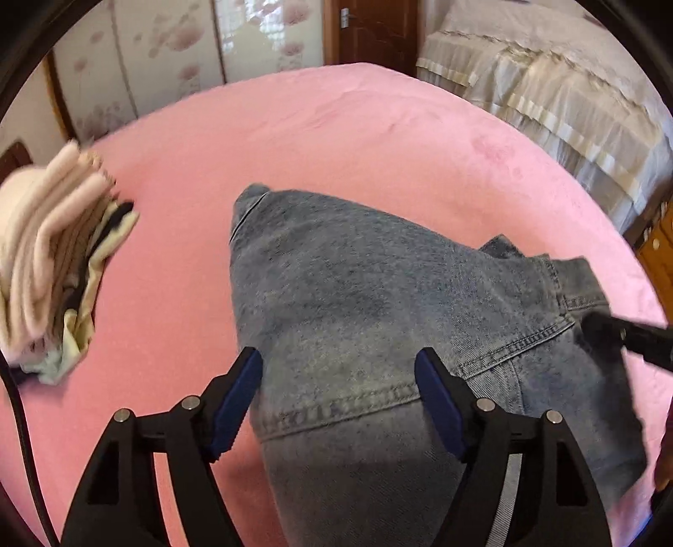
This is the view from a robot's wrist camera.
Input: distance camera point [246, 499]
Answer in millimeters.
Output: Its depth is about 118 millimeters.
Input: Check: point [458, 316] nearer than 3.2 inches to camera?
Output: No
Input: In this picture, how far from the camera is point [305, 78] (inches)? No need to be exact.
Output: Close to 29 inches.
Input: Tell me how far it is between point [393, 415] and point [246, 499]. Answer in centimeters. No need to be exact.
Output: ~12 centimeters
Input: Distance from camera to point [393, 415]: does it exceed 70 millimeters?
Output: Yes
